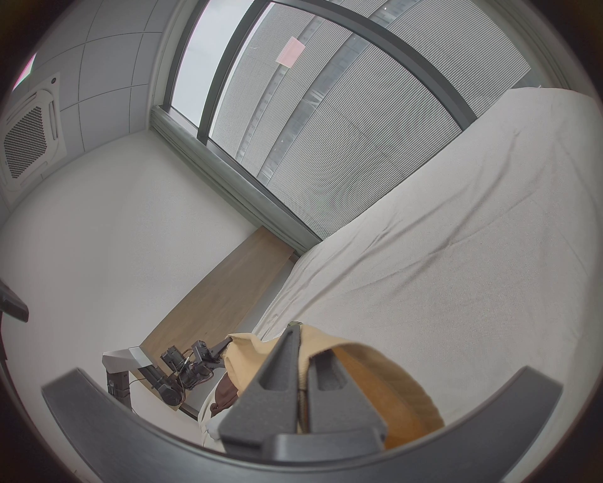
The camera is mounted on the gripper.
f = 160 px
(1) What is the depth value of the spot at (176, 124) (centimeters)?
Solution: 117.3 cm
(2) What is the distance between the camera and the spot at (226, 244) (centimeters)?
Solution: 129.5 cm
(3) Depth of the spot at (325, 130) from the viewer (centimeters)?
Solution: 95.9 cm
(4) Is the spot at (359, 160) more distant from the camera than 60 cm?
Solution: yes
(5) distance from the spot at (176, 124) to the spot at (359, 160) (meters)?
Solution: 1.806 m
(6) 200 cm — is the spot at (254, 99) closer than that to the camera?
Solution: yes
